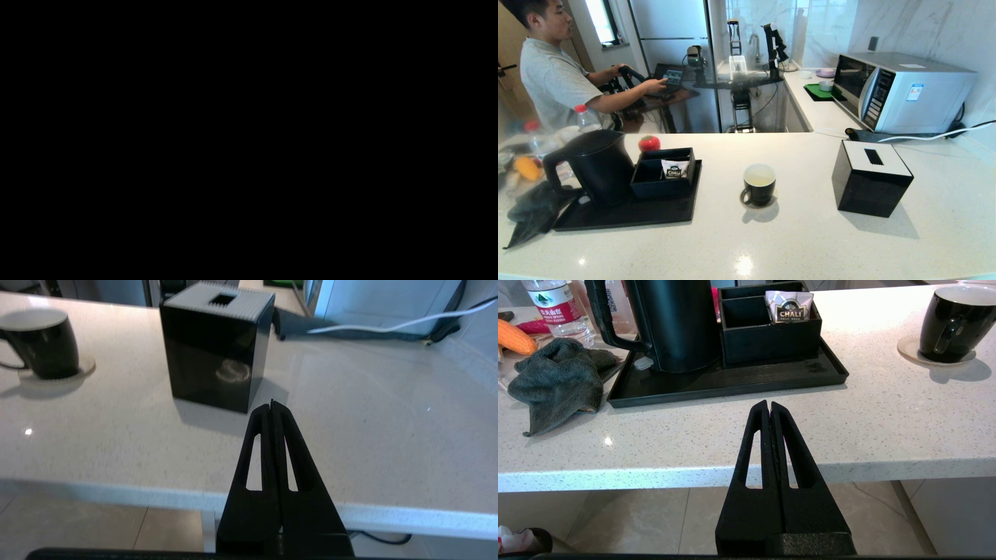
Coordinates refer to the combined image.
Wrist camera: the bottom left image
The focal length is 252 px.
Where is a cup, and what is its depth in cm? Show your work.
Position in the image: (43, 344)
Endpoints: (34, 308), (43, 379)
Size in the image = sqrt((43 - 34)^2 + (379 - 308)^2) = 72 px
Real size: about 11.6 cm
Depth = focal length * real size / size in the image = 252 * 11.6 / 72 = 40.6 cm
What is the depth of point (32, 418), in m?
0.348
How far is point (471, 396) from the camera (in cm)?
50.9
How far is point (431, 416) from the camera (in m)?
0.440
